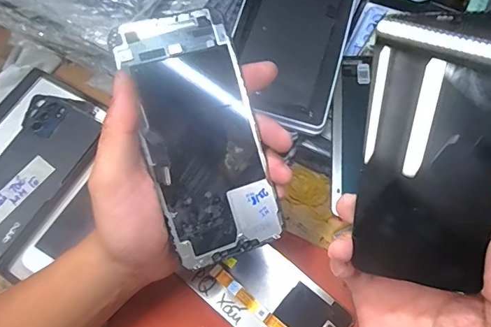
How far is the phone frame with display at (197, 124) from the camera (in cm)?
27.0
